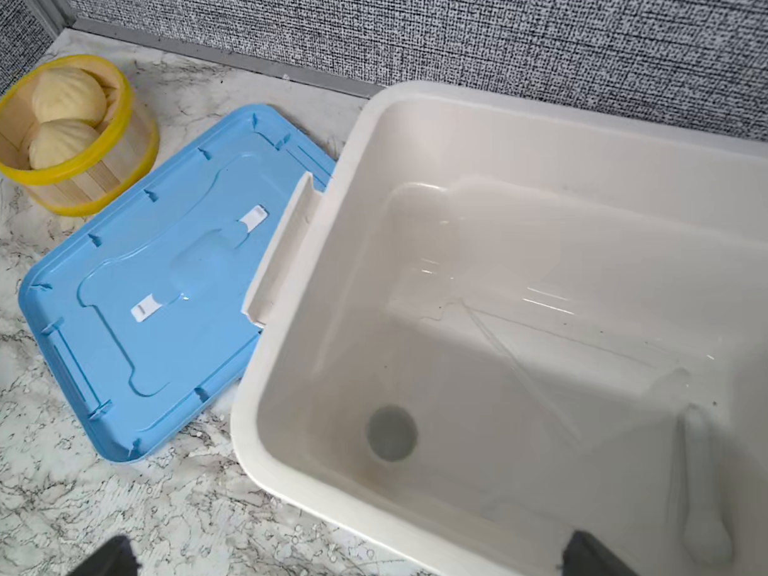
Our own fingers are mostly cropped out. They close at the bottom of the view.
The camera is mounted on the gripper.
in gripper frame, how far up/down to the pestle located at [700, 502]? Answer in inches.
Go 6.2 in down.
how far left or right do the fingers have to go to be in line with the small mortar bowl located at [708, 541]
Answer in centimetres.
Something like 25.7 cm right.
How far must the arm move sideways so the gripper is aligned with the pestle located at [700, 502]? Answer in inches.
Something like 10.3 in right.
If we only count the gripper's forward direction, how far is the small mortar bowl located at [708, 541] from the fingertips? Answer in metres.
Roughly 0.132 m ahead of the tips.
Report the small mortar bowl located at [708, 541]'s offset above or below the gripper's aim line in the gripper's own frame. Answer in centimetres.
You'd move 17.1 cm down.
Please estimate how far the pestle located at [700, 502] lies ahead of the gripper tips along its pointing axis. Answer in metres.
The pestle located at [700, 502] is 0.151 m ahead.
